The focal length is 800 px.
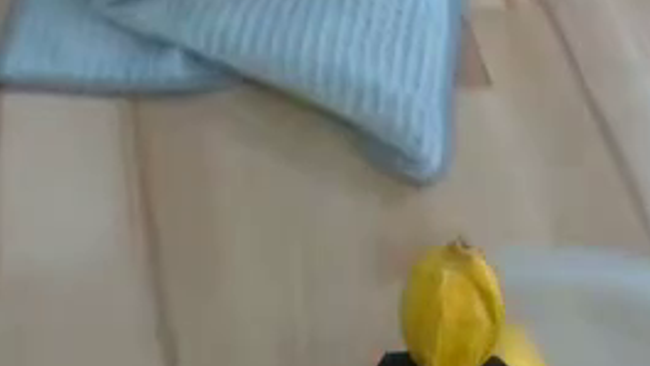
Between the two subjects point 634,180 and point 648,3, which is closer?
point 634,180

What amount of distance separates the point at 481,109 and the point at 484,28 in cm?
5.4

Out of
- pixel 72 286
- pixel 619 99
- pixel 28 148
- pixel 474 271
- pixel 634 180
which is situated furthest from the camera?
pixel 619 99

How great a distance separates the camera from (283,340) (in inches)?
11.70

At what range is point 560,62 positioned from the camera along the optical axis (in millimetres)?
397

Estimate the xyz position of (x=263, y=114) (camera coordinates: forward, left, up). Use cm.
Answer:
(35.9, 2.6, 2.9)

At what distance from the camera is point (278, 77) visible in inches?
13.94

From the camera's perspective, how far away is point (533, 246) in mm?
332

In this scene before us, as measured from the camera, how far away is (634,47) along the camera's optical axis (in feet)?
1.342

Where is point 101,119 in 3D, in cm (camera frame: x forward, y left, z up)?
(34.9, 9.3, 2.6)

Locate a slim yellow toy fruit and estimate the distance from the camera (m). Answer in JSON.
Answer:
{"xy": [447, 335], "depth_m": 0.099}

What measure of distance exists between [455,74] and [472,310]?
0.962 feet

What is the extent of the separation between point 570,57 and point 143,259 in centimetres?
23.1

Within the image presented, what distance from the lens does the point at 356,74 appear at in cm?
34.8

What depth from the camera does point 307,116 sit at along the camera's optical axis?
360 mm

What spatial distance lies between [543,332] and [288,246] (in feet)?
0.350

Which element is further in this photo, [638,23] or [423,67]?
[638,23]

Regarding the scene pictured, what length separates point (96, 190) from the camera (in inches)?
12.90
